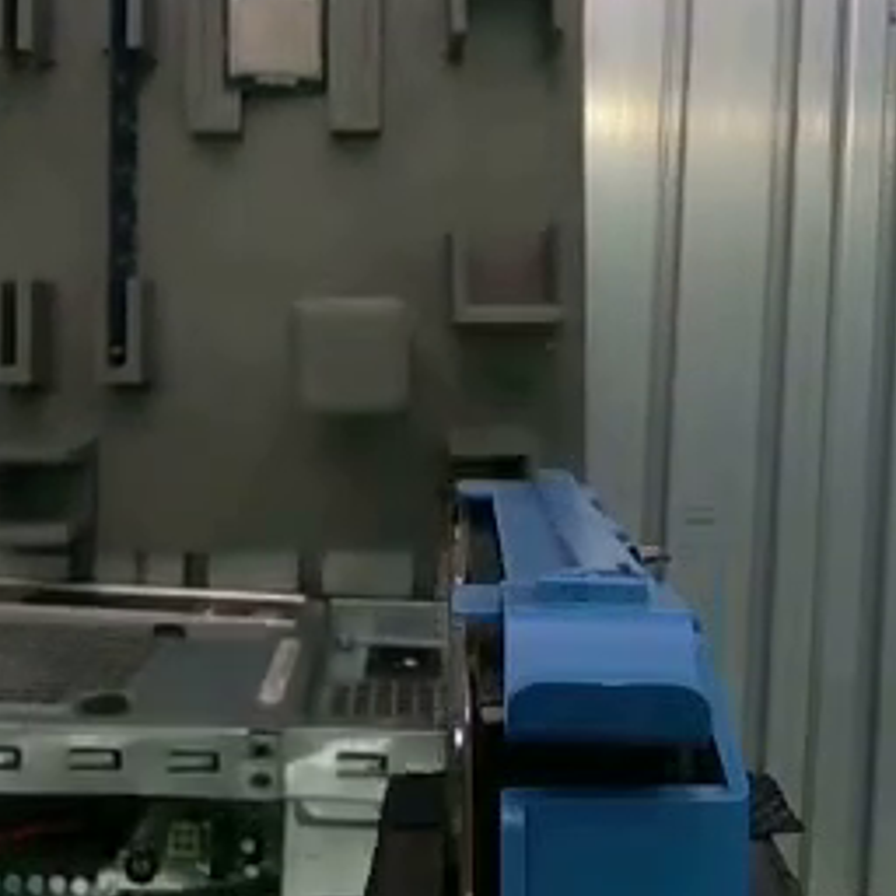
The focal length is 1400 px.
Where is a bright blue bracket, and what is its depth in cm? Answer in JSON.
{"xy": [617, 880], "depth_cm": 11.5}
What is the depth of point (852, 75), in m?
0.500
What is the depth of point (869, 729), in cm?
49.4
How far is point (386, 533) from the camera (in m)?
0.484
